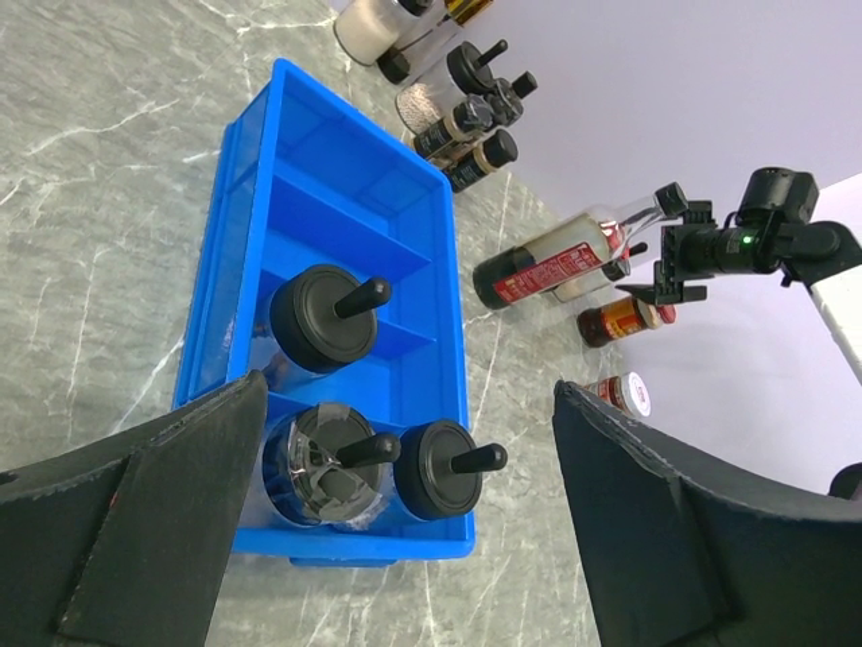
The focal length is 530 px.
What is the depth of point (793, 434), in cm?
78.8
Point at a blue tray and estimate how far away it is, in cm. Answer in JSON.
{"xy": [330, 185], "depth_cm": 51.2}
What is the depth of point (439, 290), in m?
0.474
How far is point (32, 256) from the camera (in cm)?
30.4
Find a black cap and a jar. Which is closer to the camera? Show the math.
Black cap: pixel (325, 340), depth ≈ 29.6 cm
Jar: pixel (459, 74), depth ≈ 60.8 cm
Depths: 29.6 < 60.8
Closer: black cap
